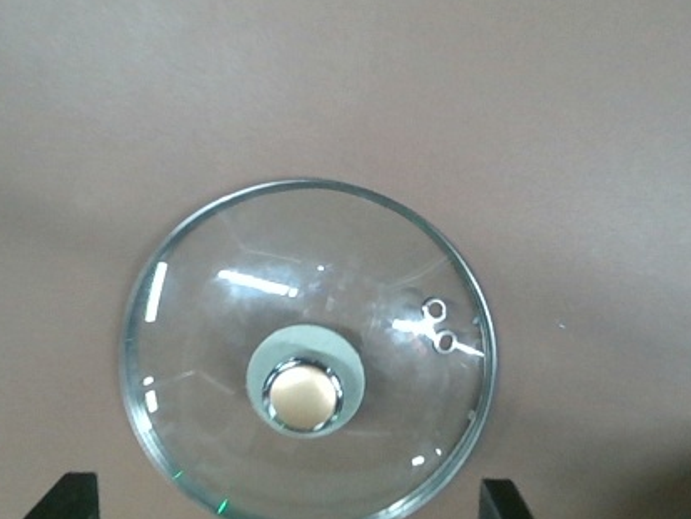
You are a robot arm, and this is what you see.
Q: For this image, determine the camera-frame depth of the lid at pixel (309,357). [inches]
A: about 14.5 in
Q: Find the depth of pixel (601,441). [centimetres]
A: about 42.9 cm
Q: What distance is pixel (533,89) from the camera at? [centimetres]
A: about 39.4 cm
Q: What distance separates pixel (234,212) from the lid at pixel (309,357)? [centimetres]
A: about 10.5 cm
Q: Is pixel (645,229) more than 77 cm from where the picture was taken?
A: no
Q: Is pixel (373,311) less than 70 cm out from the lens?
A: yes
